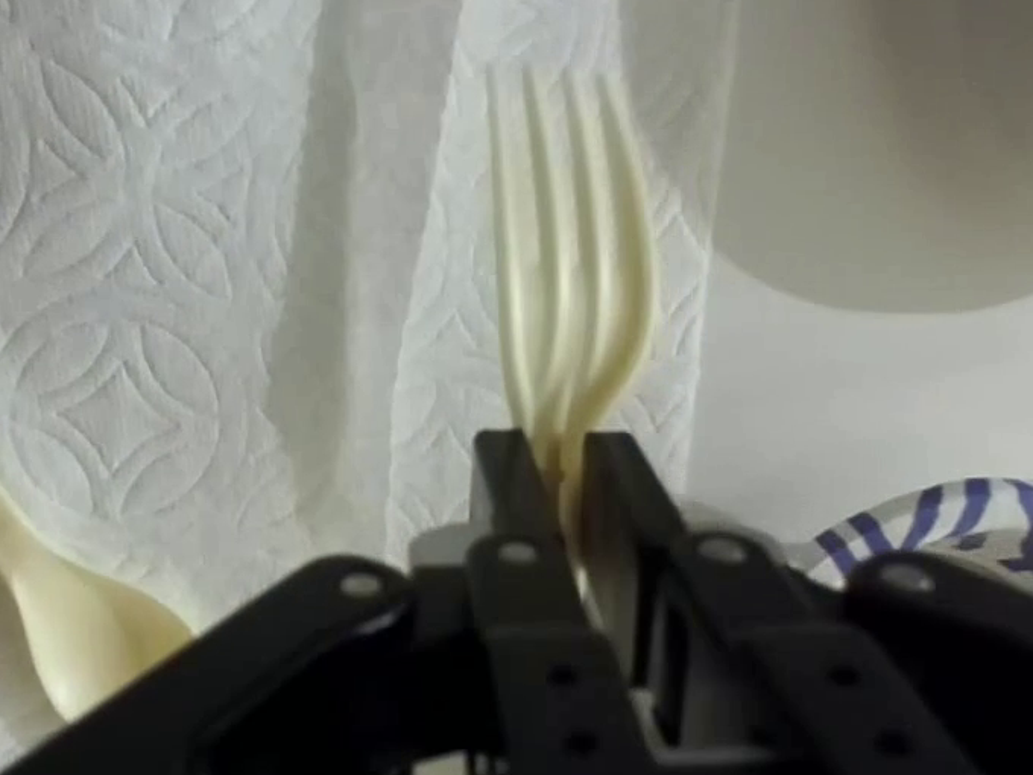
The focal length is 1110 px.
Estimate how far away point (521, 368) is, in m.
0.170
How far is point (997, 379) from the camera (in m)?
0.284
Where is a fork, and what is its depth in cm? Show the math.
Location: (571, 192)
Edges: (498, 310), (654, 301)
Span in pixels = √((654 − 498)² + (310 − 301)²) = 156 px
Physical span ≈ 2.4 cm
Depth = focal length × physical span / span in pixels = 1110 × 2.4 / 156 = 17.1 cm
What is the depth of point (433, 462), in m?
0.269
